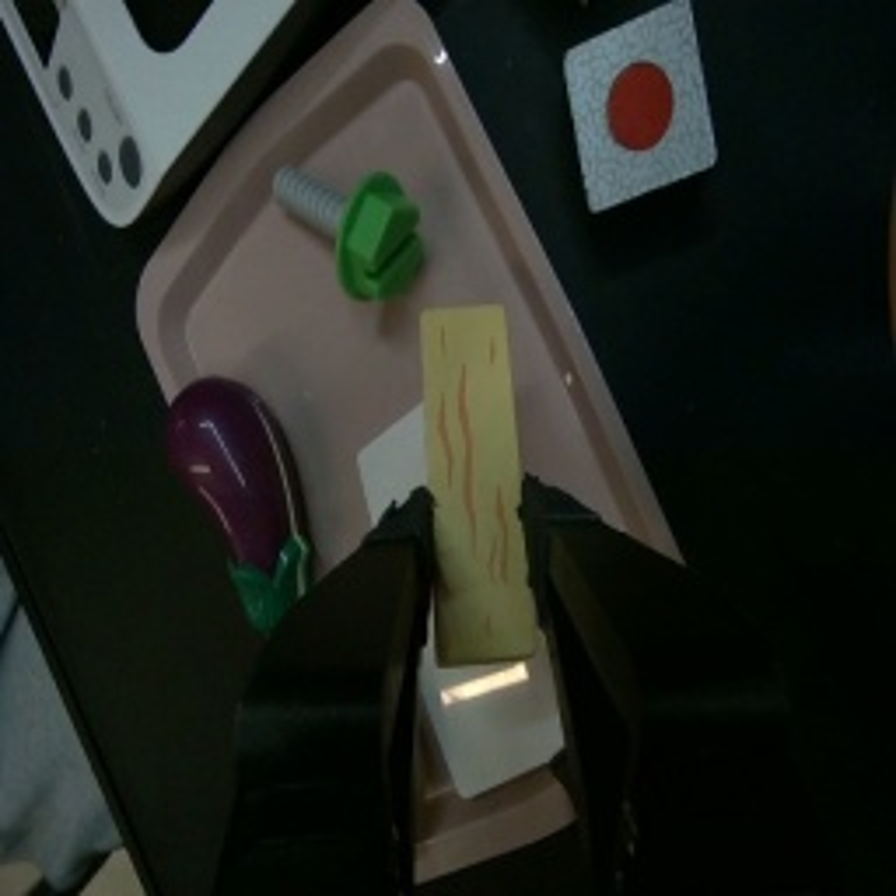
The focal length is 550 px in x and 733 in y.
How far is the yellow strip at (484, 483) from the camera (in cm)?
13.1
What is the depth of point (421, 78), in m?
0.197
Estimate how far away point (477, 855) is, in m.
0.207
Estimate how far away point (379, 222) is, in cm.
17.5
